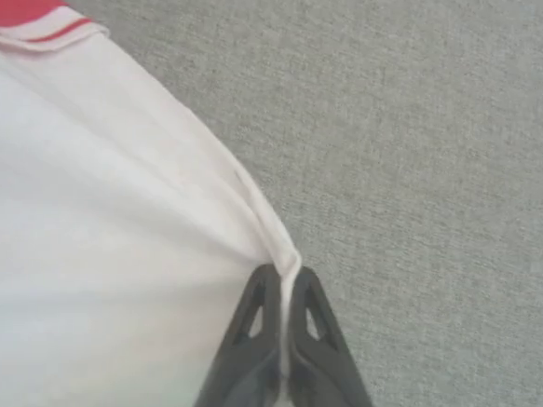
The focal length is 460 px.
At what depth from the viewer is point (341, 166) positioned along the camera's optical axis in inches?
7.36

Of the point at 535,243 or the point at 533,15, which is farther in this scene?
the point at 533,15

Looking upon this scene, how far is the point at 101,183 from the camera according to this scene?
14.0cm

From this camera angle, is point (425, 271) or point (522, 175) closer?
point (425, 271)

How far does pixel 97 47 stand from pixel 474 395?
0.19 meters

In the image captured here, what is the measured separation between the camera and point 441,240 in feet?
0.62

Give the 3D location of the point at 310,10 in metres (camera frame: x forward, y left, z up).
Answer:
(0.206, -0.017, 0.084)

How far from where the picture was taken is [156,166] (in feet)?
0.47

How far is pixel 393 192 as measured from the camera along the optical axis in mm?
189

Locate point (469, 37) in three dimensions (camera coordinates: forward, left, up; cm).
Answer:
(22.5, -9.5, 7.9)

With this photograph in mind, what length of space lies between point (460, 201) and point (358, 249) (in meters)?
0.05

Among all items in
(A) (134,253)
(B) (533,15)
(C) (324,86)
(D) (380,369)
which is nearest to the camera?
(A) (134,253)

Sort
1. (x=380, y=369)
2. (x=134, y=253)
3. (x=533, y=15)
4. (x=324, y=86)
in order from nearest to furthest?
(x=134, y=253) → (x=380, y=369) → (x=324, y=86) → (x=533, y=15)

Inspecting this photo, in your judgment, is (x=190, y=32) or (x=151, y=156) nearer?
(x=151, y=156)

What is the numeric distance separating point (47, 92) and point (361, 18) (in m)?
0.14

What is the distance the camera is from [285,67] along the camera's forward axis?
0.636 feet

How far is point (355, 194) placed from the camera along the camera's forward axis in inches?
7.26

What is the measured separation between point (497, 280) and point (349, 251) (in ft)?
0.22

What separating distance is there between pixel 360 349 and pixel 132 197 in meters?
0.10

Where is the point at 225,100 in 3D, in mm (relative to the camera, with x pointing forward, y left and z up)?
(182, 18, 40)

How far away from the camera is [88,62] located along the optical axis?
15.5 centimetres

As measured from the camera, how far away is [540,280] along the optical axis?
197mm

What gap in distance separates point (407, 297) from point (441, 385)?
0.115 ft
